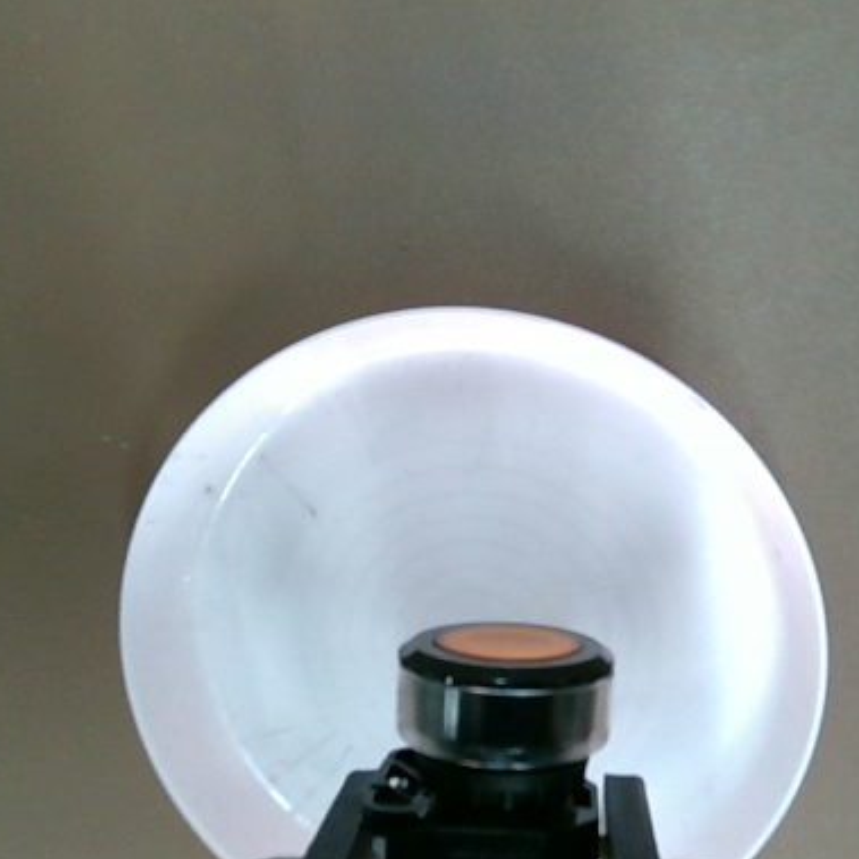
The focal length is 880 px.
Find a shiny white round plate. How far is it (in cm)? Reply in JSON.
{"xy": [420, 470], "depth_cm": 23.2}
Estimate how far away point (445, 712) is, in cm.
13.0
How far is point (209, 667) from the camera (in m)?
0.245
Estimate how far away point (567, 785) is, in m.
0.135
